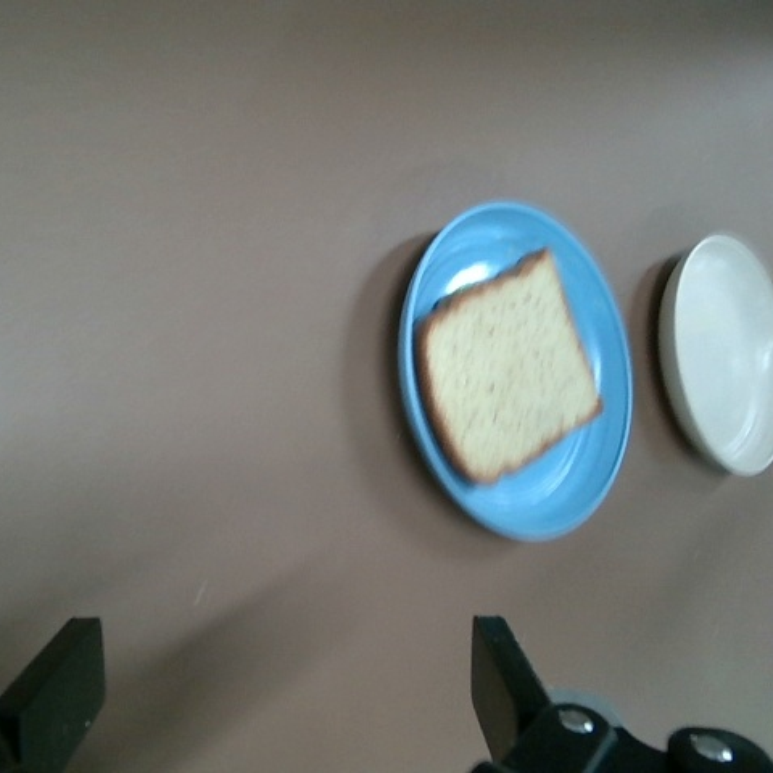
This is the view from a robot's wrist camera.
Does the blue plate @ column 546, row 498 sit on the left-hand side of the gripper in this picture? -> no
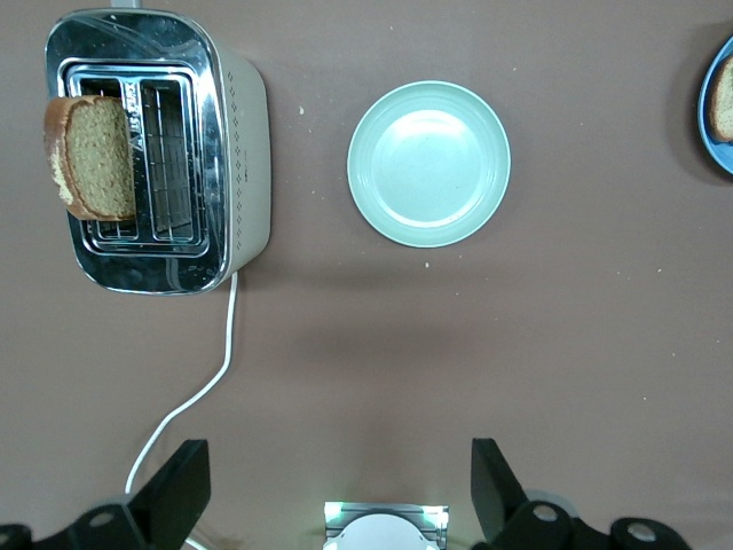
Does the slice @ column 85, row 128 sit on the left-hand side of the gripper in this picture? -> yes
